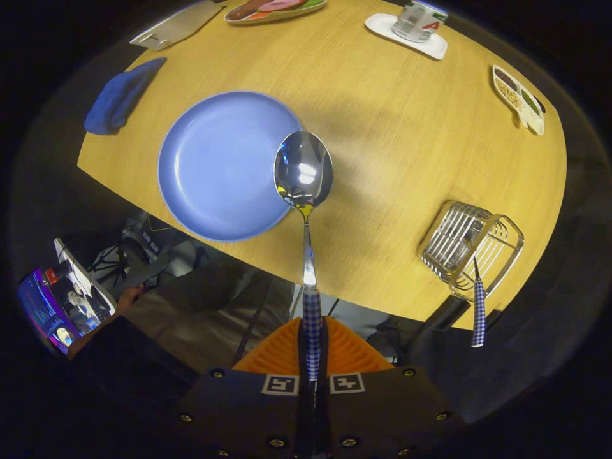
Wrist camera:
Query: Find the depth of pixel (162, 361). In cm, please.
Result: 16.8cm.
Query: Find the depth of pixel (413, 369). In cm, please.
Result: 5.8cm.
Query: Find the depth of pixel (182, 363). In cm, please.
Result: 18.7cm.
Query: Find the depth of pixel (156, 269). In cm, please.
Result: 101.0cm.
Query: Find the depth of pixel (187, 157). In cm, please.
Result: 24.0cm.
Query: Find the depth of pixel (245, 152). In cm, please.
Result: 23.8cm.
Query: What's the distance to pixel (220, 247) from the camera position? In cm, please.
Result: 28.4cm.
